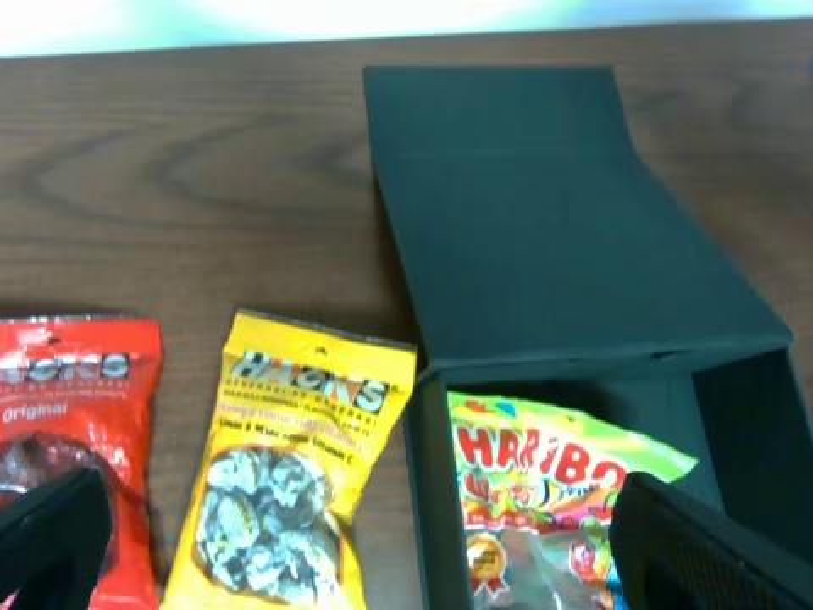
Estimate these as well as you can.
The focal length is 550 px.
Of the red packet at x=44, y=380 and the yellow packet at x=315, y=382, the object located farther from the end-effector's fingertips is the red packet.
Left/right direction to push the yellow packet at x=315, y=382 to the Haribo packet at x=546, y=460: right.
